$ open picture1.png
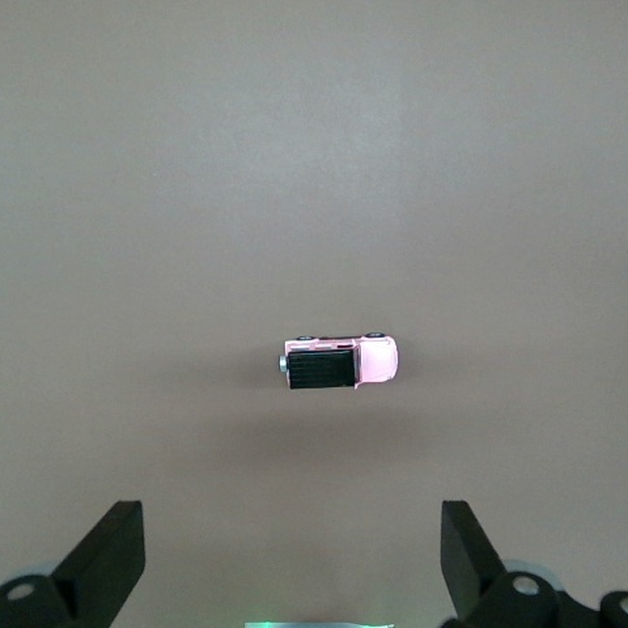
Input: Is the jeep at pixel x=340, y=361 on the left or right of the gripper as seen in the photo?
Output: right
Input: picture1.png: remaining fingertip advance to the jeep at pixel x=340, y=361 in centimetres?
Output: ~37.5 centimetres
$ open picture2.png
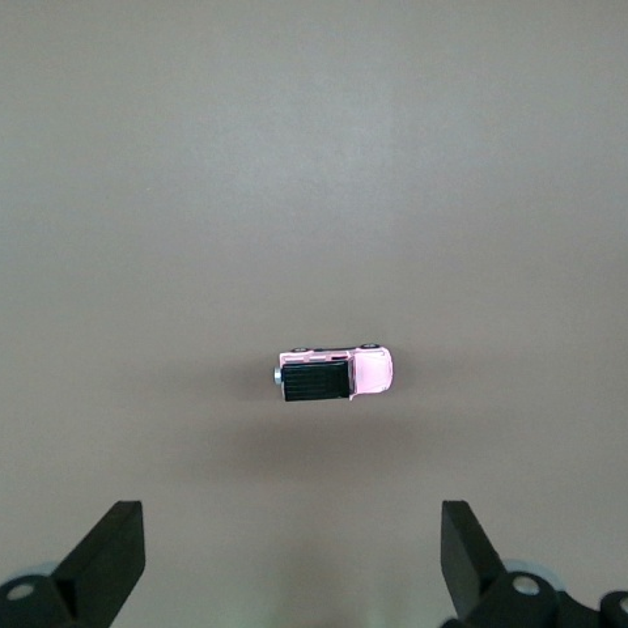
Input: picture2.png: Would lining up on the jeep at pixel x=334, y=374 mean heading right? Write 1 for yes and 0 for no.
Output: 1
